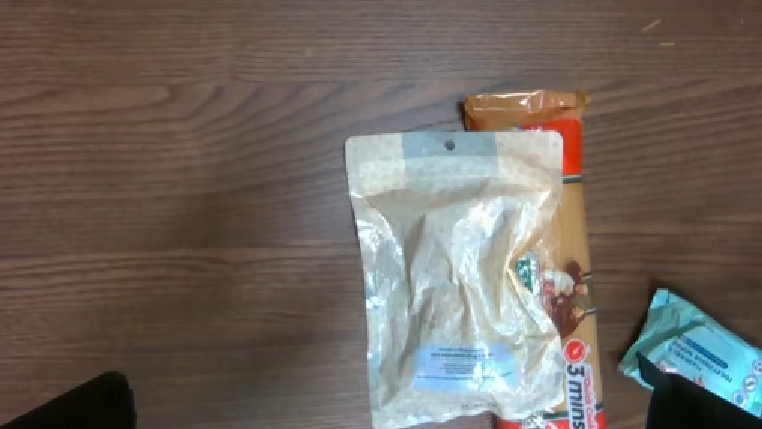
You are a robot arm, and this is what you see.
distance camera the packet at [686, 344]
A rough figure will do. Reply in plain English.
From the viewpoint of this photo, the packet at [686, 344] is 0.40 m away.
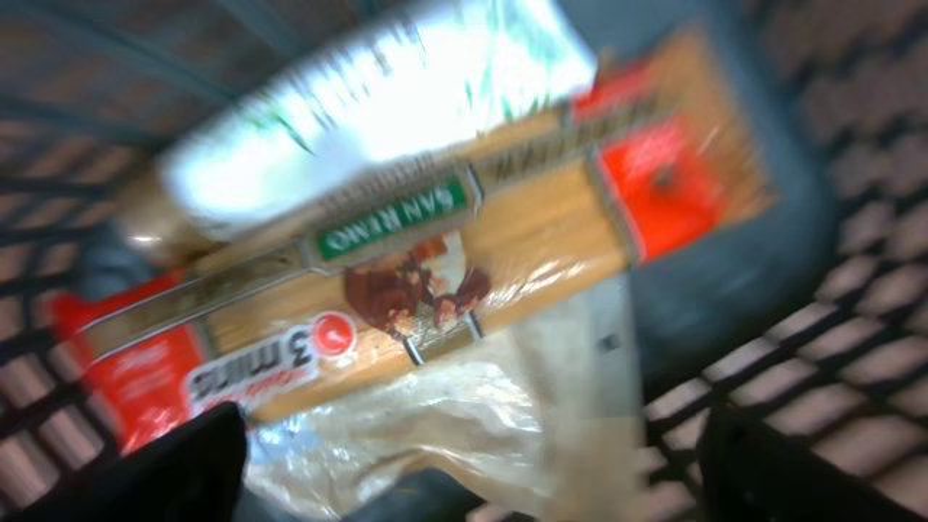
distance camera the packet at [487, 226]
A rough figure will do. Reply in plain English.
From the viewpoint of this photo, the packet at [487, 226] is 0.20 m away.
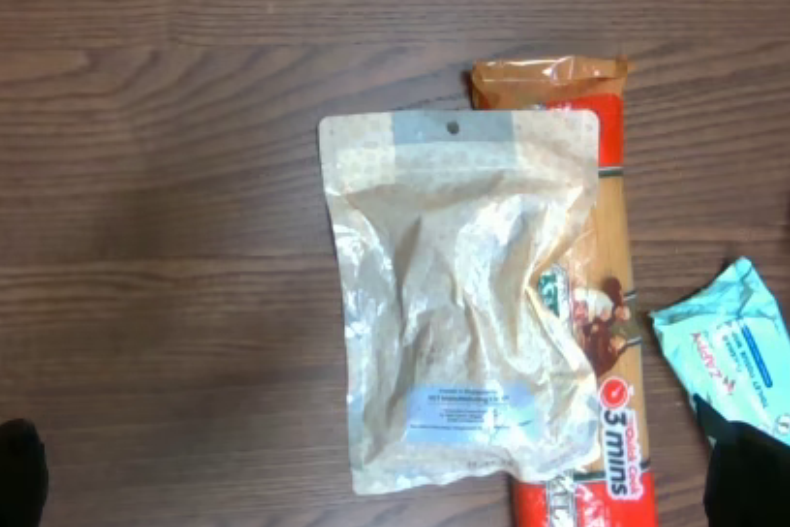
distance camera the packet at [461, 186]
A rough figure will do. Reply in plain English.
From the viewpoint of this photo, the packet at [461, 186] is 0.35 m away.
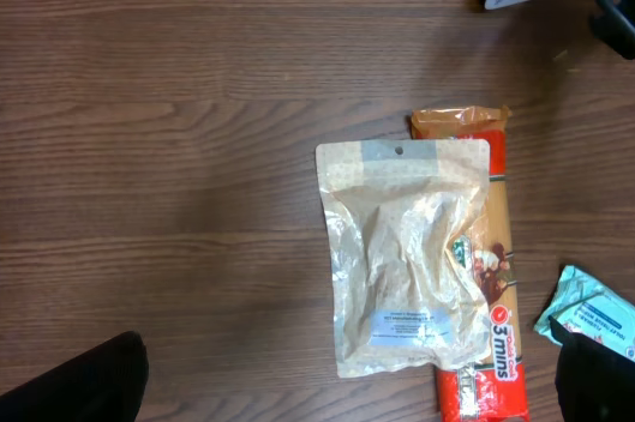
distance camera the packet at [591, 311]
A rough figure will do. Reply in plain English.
From the viewpoint of this photo, the packet at [591, 311] is 0.40 m away.
